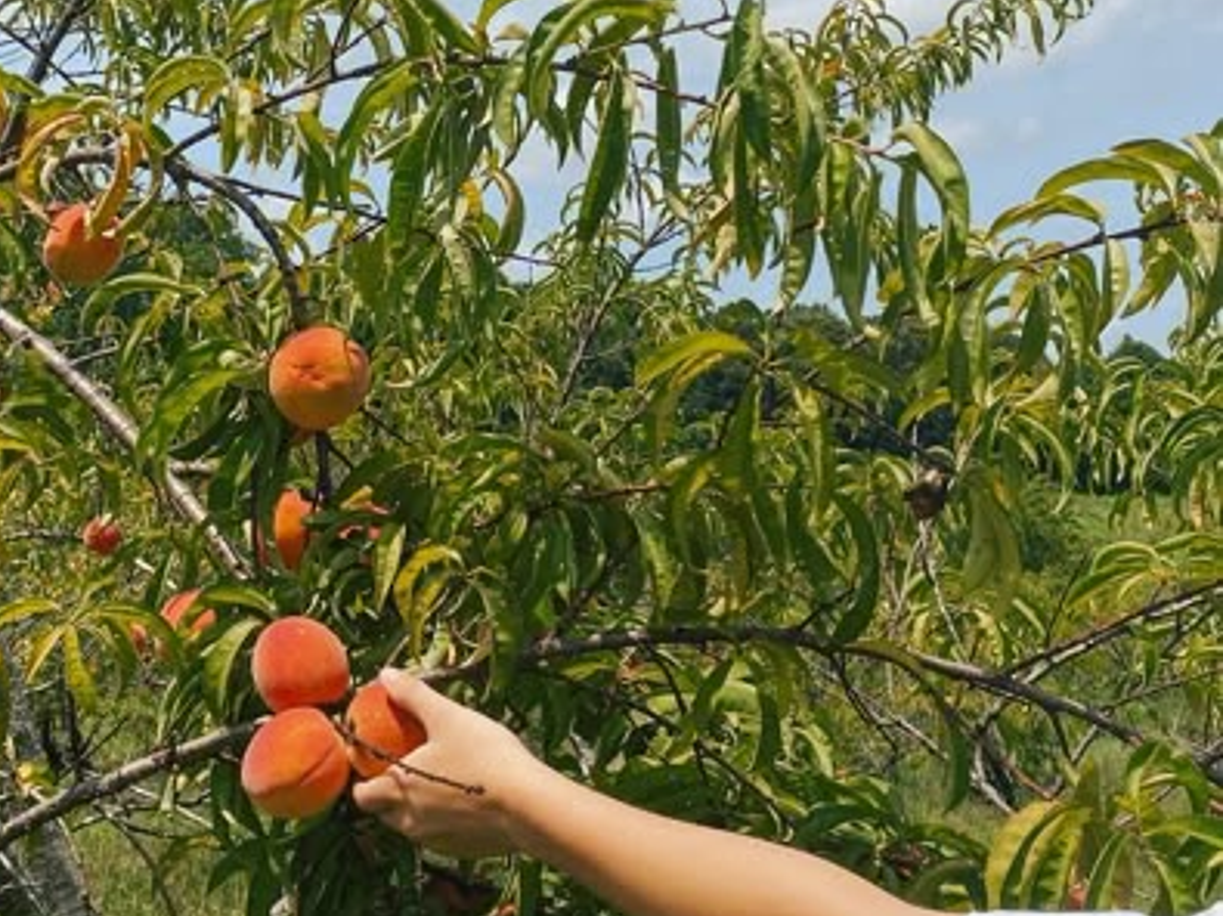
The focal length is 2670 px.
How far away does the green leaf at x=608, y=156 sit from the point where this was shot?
approximately 1.62 m

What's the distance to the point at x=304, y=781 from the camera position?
approximately 1.76 m

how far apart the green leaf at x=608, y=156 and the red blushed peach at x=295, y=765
approximately 0.46 m

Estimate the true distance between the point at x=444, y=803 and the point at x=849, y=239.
approximately 0.45 m

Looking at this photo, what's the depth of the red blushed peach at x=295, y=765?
approximately 1.75 m

